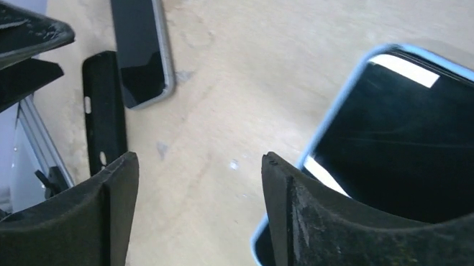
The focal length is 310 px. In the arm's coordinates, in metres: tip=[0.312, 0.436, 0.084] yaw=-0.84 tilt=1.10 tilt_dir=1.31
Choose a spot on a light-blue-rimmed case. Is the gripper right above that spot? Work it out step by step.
Light-blue-rimmed case: at (385, 48)
Spot straight below the gripper: (280, 146)
Offset right in the image ~ 0.062 m
Offset up in the image ~ 0.050 m
Image right, in the arm's axes = (cos(yaw), sin(yaw)) = (cos(-0.84), sin(-0.84)) = (0.667, -0.745)
Image up, in the arm's axes = (-sin(yaw), cos(yaw)) = (0.745, 0.667)
Move = offset right * image right + offset up * image up = 0.062 * (0.667, -0.745) + 0.050 * (0.745, 0.667) = (0.079, -0.013) m
Target = tip + move = (0.312, 0.436) + (0.079, -0.013) = (0.391, 0.423) m
Distance to move = sqrt(0.079**2 + (-0.013)**2) = 0.080 m
Lined up (within 0.02 m)? 0.080 >= 0.02, so no
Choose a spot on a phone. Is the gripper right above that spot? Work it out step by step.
Phone: at (137, 9)
Spot straight below the gripper: (280, 146)
Offset right in the image ~ -0.139 m
Offset up in the image ~ 0.112 m
Image right, in the arm's axes = (cos(yaw), sin(yaw)) = (cos(-0.84), sin(-0.84)) = (0.667, -0.745)
Image up, in the arm's axes = (-sin(yaw), cos(yaw)) = (0.745, 0.667)
Move = offset right * image right + offset up * image up = -0.139 * (0.667, -0.745) + 0.112 * (0.745, 0.667) = (-0.009, 0.178) m
Target = tip + move = (0.312, 0.436) + (-0.009, 0.178) = (0.303, 0.614) m
Distance to move = sqrt((-0.009)**2 + 0.178**2) = 0.178 m
Lined up (within 0.02 m)? 0.178 >= 0.02, so no
